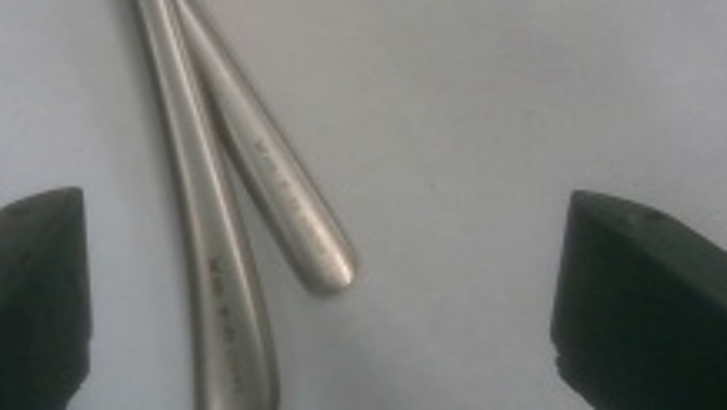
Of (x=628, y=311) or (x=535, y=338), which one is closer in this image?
(x=628, y=311)

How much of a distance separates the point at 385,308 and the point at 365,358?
12mm

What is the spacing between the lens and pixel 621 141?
18.5 cm

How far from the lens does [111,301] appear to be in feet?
0.509

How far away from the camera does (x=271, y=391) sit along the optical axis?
15.4 centimetres

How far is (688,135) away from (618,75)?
2.2cm

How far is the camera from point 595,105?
0.611ft

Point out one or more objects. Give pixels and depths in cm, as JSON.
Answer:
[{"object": "fork", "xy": [285, 198], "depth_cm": 16.4}, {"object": "knife", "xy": [205, 248], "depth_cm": 15.4}]

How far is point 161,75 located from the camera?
0.161 m

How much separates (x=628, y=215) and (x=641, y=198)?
0.304ft

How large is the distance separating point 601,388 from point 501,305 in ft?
0.245

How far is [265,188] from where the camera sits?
16.4 centimetres

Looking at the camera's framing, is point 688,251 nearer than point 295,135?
Yes

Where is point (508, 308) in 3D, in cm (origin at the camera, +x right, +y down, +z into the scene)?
(3.2, 2.3, 17.1)

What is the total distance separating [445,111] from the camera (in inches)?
7.05

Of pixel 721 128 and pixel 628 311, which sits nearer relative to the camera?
pixel 628 311

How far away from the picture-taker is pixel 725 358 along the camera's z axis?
0.251ft

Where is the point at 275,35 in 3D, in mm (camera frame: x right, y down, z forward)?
(-22, -42, 176)
